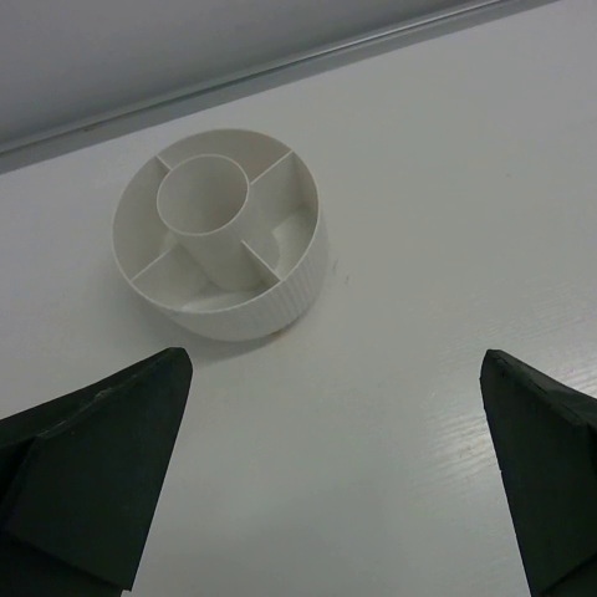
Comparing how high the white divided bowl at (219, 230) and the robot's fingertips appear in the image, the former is higher.
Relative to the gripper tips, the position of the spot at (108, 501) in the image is lower.
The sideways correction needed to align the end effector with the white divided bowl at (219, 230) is 7.5 cm left.
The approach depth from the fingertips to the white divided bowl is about 14.3 cm.
